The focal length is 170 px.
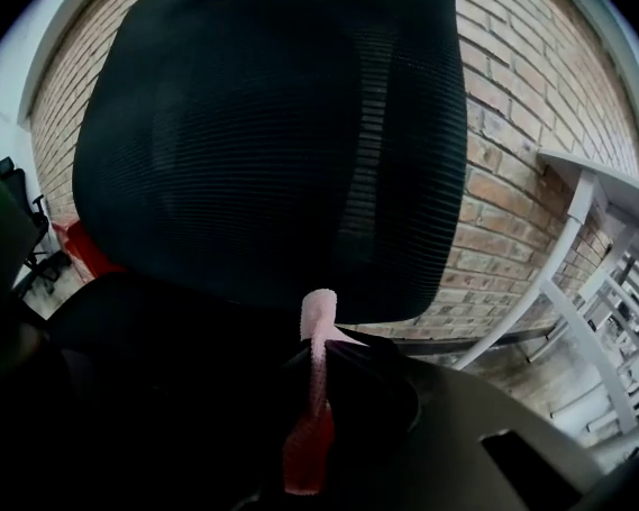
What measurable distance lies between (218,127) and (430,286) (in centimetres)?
19.5

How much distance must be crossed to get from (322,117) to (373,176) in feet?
0.150

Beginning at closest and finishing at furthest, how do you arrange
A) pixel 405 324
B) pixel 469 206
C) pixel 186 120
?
pixel 186 120, pixel 469 206, pixel 405 324

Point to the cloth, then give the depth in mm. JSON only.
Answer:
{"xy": [317, 349], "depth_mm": 94}

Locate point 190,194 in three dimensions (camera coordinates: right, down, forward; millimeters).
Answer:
(-104, -49, 113)

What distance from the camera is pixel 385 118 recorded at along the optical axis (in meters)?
0.075

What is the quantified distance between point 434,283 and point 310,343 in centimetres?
10.0

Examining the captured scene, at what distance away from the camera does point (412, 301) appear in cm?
13.4

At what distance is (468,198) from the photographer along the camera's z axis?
275mm

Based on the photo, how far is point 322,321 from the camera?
0.101 meters

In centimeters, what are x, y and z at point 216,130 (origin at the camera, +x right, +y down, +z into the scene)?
(-7.2, -8.7, 9.2)

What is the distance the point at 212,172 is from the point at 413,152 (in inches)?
5.17

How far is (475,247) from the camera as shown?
33.2 centimetres

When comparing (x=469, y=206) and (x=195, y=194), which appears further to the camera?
(x=469, y=206)

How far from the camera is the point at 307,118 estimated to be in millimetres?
83

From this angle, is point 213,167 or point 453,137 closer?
point 453,137

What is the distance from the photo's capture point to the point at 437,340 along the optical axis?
1.836 feet

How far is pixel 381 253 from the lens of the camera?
0.382ft

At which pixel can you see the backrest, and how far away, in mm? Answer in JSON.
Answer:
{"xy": [280, 136], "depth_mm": 89}
